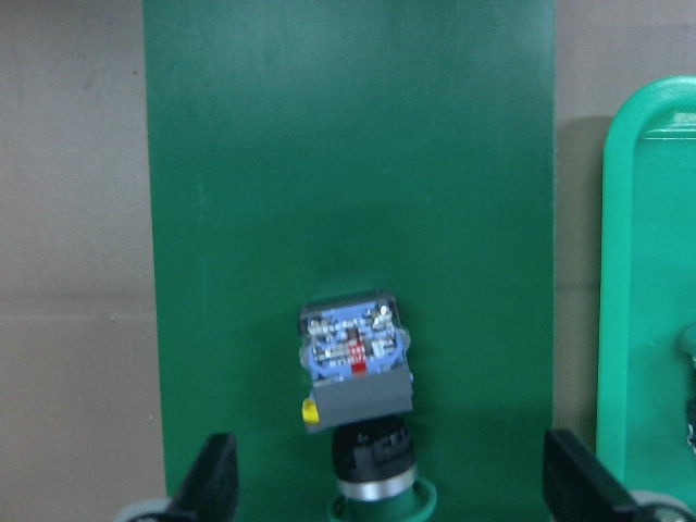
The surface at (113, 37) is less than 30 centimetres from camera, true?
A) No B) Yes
B

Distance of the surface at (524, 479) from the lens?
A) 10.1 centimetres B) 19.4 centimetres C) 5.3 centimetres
B

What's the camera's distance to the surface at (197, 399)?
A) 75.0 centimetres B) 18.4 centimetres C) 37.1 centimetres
B

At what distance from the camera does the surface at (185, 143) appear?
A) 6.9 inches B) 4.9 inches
A

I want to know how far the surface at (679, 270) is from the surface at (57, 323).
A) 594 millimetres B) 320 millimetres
B

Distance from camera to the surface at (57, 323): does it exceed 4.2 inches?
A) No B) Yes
B

